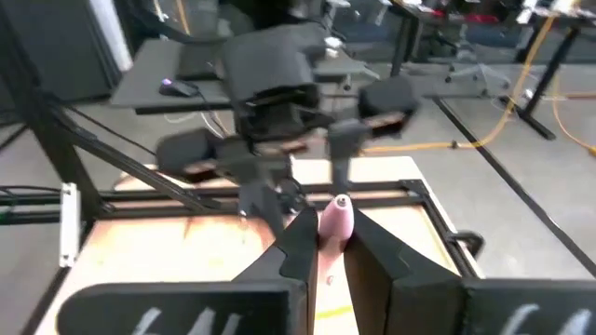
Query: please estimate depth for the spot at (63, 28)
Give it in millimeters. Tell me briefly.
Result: From the viewpoint of this photo, the spot at (63, 28) is 2337 mm away.
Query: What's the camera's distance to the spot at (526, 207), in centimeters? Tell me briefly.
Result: In this image, the depth of the spot at (526, 207) is roughly 205.0 cm.
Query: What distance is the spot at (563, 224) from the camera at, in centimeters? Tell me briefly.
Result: The spot at (563, 224) has a depth from the camera of 193.4 cm.
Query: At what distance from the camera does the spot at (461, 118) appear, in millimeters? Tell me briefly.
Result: The spot at (461, 118) appears at a camera distance of 2983 mm.
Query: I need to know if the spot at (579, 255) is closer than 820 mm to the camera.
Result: No.
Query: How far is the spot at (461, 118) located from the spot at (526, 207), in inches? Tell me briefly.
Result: Measured in 3D, the distance from the spot at (461, 118) to the spot at (526, 207) is 47.3 in.
